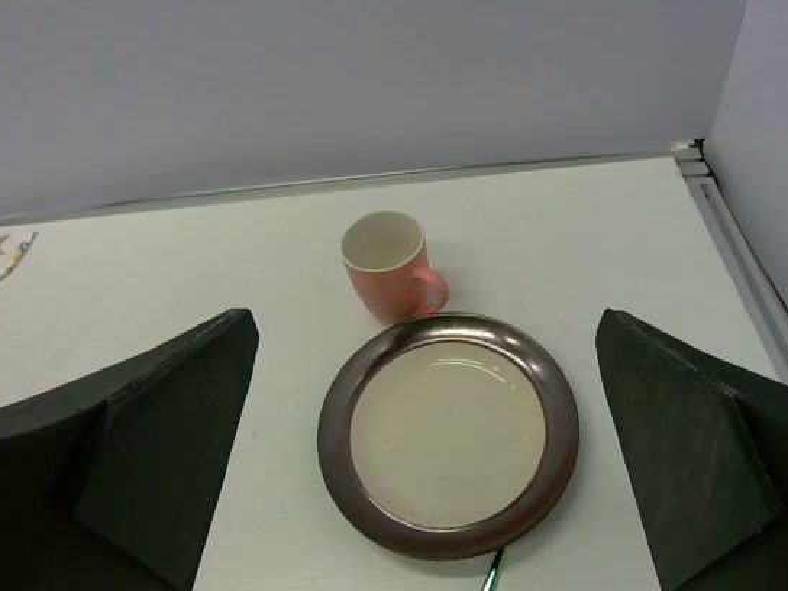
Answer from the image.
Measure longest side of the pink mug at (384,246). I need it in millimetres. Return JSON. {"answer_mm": 108}
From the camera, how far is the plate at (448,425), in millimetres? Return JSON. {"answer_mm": 516}
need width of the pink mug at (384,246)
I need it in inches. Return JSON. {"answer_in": 3.0}
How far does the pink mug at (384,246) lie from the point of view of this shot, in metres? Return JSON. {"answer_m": 0.587}
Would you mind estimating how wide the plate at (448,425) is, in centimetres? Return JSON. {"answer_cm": 21.9}
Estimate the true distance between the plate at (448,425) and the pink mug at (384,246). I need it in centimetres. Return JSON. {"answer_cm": 18.6}
